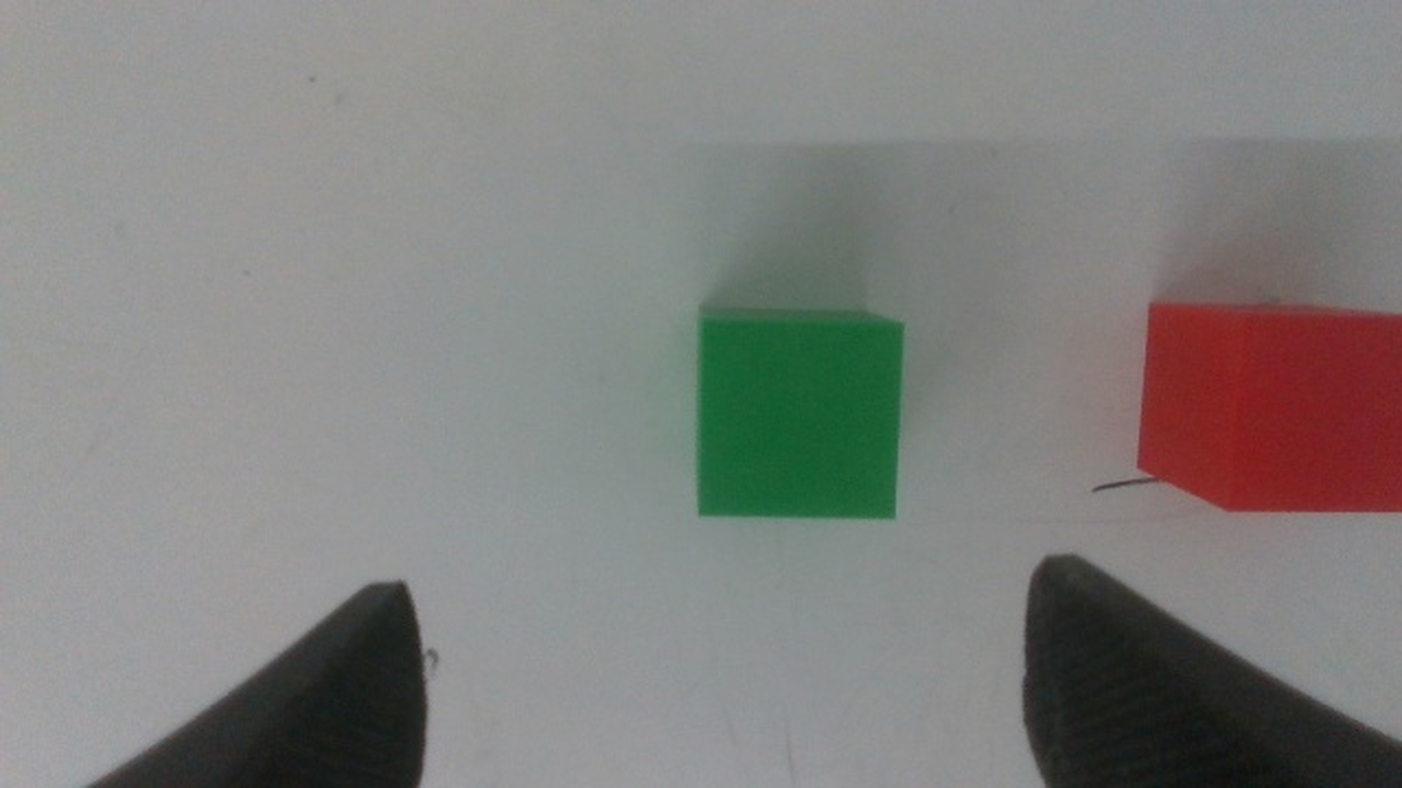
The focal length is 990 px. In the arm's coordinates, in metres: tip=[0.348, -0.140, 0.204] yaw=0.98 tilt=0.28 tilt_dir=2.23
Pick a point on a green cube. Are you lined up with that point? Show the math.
Green cube: pixel (800, 368)
Going straight down, the gripper lands at: (667, 443)
Error right in the image ≈ 0.030 m
Error up in the image ≈ 0.025 m
Image right, in the arm's axes = (cos(yaw), sin(yaw)) = (cos(0.98), sin(0.98)) = (0.557, 0.830)
Image up, in the arm's axes = (-sin(yaw), cos(yaw)) = (-0.830, 0.557)
Move = error right × image right + error up × image up = 0.030 × (0.557, 0.830) + 0.025 × (-0.830, 0.557) = (-0.004, 0.039) m
New position = tip + move = (0.348, -0.140) + (-0.004, 0.039) = (0.344, -0.101) m
Length of the move = √((-0.004)² + 0.039²) = 0.039 m
Lined up (within 0.02 m)? 0.039 ≥ 0.02, so no
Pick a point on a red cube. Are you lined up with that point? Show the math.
Red cube: pixel (1273, 379)
Going straight down, the gripper lands at: (667, 443)
Error right in the image ≈ 0.141 m
Error up in the image ≈ 0.018 m
Image right, in the arm's axes = (cos(yaw), sin(yaw)) = (cos(0.98), sin(0.98)) = (0.557, 0.830)
Image up, in the arm's axes = (-sin(yaw), cos(yaw)) = (-0.830, 0.557)
Move = error right × image right + error up × image up = 0.141 × (0.557, 0.830) + 0.018 × (-0.830, 0.557) = (0.064, 0.127) m
New position = tip + move = (0.348, -0.140) + (0.064, 0.127) = (0.412, -0.013) m
Length of the move = √(0.064² + 0.127²) = 0.142 m
Lined up (within 0.02 m)? 0.142 ≥ 0.02, so no
